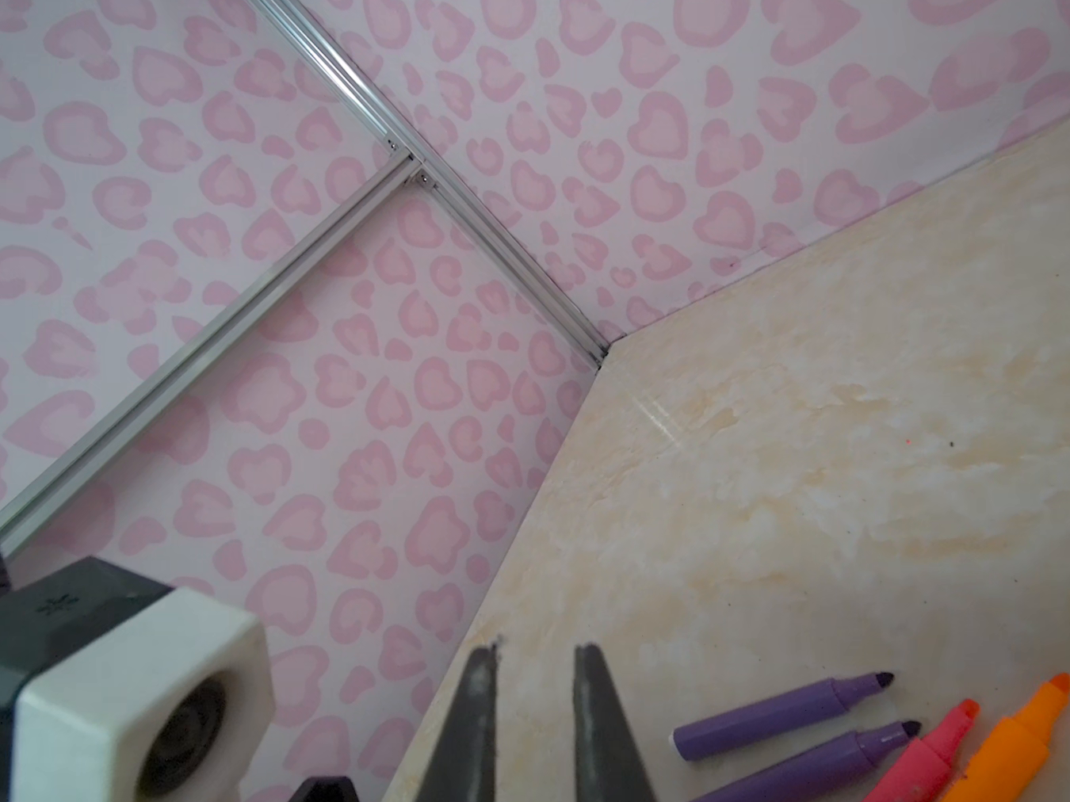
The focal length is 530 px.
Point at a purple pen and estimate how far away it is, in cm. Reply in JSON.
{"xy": [820, 701], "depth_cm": 25.7}
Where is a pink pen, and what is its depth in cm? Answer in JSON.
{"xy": [899, 800], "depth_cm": 21.2}
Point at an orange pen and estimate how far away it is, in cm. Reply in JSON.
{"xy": [1005, 764], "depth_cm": 19.7}
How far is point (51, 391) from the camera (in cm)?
51.0
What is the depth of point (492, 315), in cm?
80.8
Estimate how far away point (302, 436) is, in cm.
62.3
